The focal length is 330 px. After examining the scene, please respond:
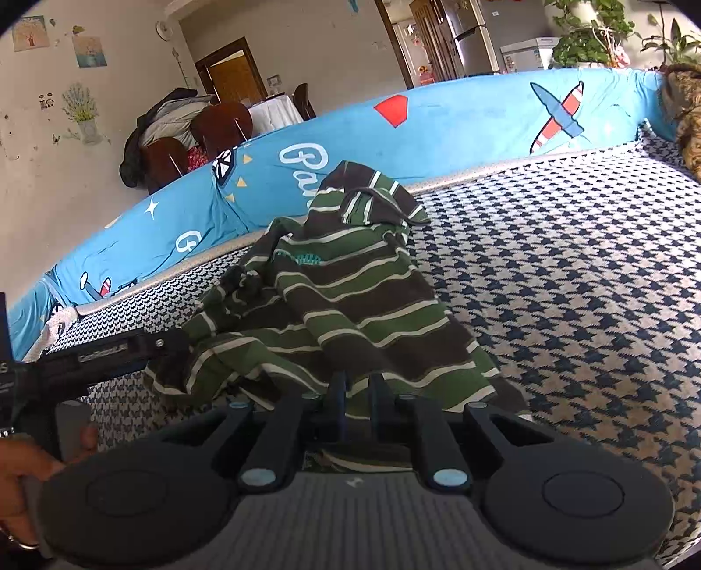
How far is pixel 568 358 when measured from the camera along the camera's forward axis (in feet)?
0.620

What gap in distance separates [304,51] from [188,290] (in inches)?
164.92

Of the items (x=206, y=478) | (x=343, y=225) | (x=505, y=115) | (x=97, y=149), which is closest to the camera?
(x=206, y=478)

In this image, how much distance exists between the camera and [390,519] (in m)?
0.047

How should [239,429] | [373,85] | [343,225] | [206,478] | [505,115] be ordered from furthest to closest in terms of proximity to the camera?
[373,85] → [505,115] → [343,225] → [239,429] → [206,478]

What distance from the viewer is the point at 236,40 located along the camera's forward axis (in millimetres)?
3060

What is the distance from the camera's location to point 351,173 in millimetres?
429

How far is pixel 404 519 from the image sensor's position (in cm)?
4.6

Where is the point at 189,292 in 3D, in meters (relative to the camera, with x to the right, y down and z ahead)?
(-0.276, -0.020, 0.503)

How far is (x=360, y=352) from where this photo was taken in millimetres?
252

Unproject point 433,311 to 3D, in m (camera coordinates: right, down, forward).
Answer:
(0.069, 0.006, 0.273)

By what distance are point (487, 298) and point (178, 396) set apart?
304mm

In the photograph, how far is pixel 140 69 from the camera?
1654 mm

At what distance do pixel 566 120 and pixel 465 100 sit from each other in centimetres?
20.1

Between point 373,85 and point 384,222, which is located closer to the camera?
point 384,222

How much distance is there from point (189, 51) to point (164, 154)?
2.115m

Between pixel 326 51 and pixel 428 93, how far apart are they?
12.994 feet

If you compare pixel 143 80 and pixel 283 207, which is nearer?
pixel 283 207

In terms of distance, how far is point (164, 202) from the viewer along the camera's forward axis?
595mm

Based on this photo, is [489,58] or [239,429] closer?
[239,429]

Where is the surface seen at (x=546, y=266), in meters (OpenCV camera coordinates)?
(0.185, -0.037, 0.272)

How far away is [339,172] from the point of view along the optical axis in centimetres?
43.1

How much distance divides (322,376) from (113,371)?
0.161 meters
